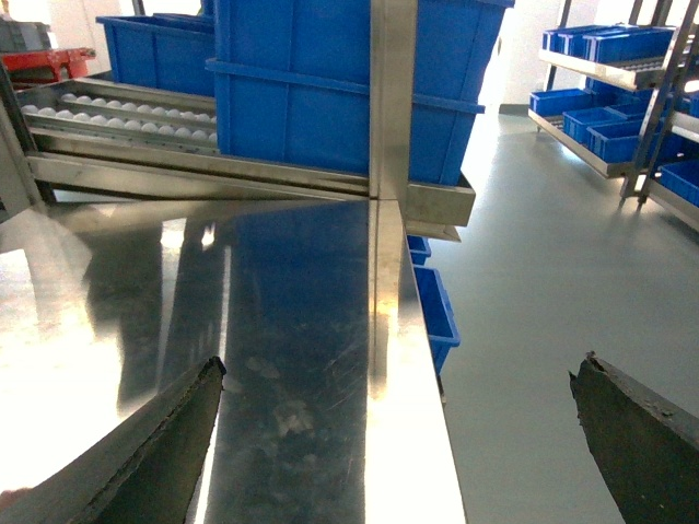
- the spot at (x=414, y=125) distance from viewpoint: 773 millimeters.
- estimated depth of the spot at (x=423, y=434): 334 millimeters.
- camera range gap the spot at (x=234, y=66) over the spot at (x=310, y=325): 282 millimeters.
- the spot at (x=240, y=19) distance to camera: 717 millimeters.
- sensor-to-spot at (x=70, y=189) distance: 794 millimeters.
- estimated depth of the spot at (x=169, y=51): 1162 millimeters.
